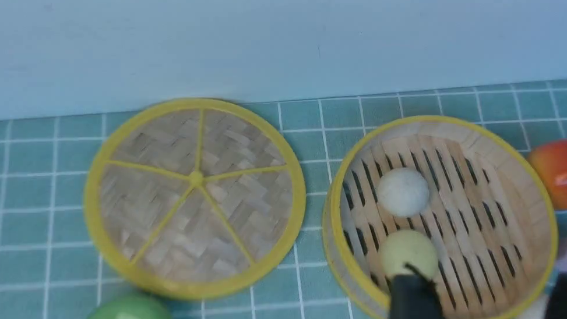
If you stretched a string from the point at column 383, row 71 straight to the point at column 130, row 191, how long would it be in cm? 30.6 cm
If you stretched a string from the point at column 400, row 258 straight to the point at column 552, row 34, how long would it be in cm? 30.4 cm
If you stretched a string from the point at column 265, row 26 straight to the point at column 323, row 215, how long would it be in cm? 19.8 cm
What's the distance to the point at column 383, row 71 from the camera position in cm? 59.9 cm
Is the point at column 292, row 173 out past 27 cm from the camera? Yes
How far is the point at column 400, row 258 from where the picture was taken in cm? 48.9 cm
